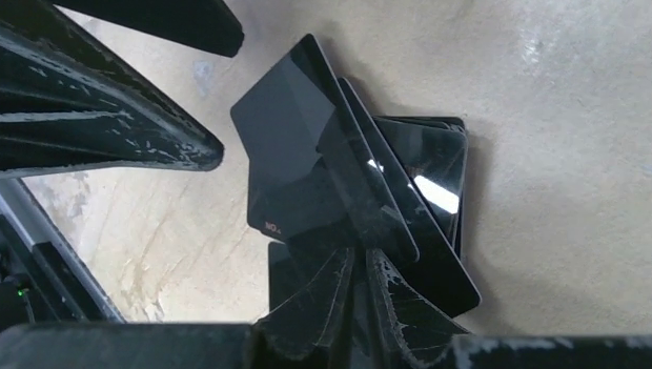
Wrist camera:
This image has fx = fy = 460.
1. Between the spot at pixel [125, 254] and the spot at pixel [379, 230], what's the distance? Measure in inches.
8.1
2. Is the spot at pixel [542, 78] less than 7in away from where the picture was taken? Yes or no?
yes
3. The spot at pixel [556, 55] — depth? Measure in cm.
12.0
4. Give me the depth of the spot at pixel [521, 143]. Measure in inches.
5.1
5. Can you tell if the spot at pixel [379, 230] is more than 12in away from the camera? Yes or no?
no
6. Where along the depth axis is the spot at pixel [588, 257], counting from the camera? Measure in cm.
12.1
